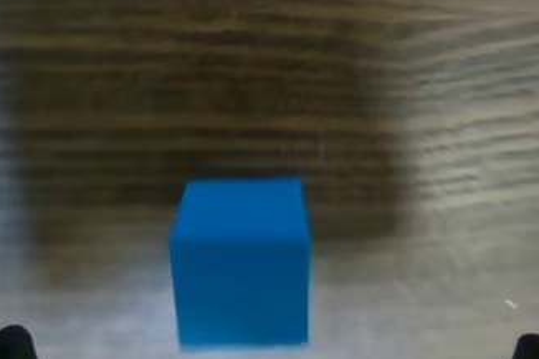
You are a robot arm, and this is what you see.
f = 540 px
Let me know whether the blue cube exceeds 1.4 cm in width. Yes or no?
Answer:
yes
